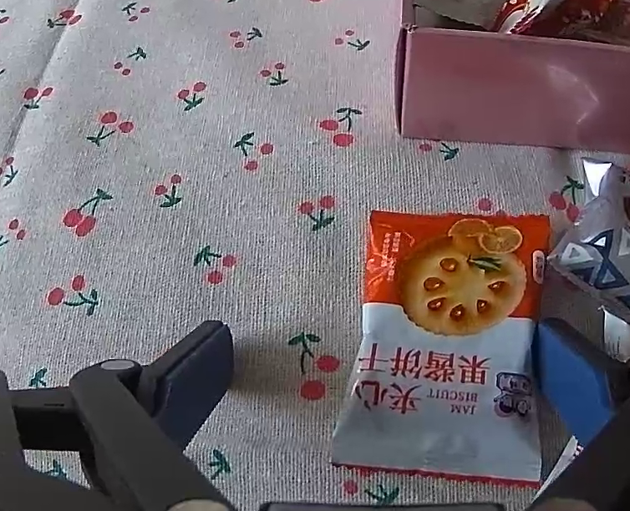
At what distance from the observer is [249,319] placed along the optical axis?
0.550 feet

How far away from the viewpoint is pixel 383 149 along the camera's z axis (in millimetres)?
190

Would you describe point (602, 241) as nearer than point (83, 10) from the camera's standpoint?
Yes

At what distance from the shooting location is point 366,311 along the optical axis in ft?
0.475

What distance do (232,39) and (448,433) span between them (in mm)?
159

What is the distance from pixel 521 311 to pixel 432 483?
0.154ft

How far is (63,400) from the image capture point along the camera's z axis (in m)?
0.095

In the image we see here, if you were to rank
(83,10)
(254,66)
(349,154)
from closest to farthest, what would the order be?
(349,154) → (254,66) → (83,10)

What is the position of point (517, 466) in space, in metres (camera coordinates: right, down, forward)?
(0.046, 0.051, 0.135)

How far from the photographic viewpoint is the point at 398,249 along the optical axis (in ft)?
0.471

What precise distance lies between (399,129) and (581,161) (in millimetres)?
60

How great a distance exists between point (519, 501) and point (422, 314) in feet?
0.171

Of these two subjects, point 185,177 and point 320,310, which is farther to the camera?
point 185,177

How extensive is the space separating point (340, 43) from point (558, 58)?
8.9 centimetres

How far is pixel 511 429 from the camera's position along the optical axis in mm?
135

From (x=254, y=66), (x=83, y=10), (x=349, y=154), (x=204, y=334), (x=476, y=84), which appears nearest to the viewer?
(x=204, y=334)

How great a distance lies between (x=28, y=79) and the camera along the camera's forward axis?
22.4 cm

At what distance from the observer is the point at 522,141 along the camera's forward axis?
18.5 cm

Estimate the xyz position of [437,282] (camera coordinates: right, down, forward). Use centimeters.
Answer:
(2.8, 0.6, 14.1)

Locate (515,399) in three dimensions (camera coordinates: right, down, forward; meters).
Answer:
(0.045, 0.034, 0.136)

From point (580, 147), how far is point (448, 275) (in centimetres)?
7.9

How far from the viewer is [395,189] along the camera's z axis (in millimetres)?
182

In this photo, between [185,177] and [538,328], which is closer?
[538,328]
